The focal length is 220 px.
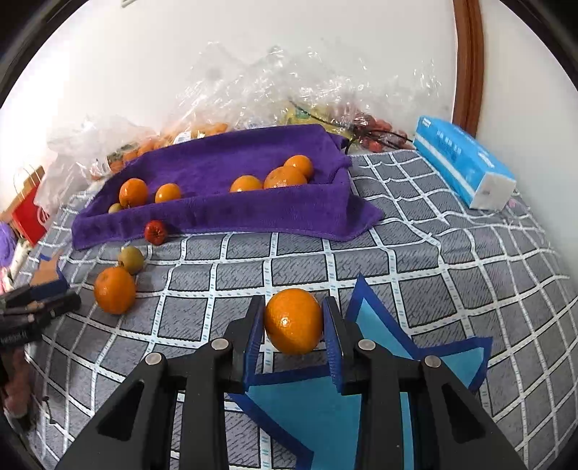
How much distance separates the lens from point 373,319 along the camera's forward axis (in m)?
0.127

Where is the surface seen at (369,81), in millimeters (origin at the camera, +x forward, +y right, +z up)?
(332, 149, 324)

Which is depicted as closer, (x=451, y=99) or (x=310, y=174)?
(x=310, y=174)

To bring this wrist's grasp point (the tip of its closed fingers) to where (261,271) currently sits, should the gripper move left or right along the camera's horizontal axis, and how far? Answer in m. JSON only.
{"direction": "left", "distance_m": 0.024}

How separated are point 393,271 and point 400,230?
57 millimetres

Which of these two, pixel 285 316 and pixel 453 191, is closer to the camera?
pixel 285 316

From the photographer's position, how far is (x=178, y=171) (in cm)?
31.1

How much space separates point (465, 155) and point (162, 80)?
0.599m

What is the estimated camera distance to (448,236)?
14.9 cm

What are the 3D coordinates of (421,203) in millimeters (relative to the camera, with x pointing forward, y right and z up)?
(212, 140, 47)

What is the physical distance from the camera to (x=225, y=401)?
0.094 metres

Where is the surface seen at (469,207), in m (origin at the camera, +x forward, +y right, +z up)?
(0.200, 0.207, 0.046)

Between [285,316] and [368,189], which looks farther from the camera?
[368,189]

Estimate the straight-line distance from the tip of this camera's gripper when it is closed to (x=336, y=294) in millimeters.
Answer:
29

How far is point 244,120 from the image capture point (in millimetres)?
349

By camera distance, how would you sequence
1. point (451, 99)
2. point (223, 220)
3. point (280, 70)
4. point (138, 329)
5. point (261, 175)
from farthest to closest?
point (451, 99), point (280, 70), point (261, 175), point (223, 220), point (138, 329)

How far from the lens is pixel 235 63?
1.044ft

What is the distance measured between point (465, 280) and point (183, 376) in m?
0.180

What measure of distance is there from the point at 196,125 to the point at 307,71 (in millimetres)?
241

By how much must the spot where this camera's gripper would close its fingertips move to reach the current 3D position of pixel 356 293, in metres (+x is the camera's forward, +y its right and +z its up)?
(0.009, 0.040, 0.006)

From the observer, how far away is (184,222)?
0.634ft

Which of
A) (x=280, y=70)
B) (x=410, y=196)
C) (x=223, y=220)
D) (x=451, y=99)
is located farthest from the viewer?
(x=451, y=99)

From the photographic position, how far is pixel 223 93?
1.161 ft

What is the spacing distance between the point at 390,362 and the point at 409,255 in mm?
96

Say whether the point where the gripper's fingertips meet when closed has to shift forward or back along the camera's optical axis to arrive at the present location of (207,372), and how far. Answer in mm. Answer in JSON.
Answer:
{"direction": "back", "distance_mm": 67}

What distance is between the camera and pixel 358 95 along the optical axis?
0.323m

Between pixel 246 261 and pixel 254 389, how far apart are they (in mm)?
94
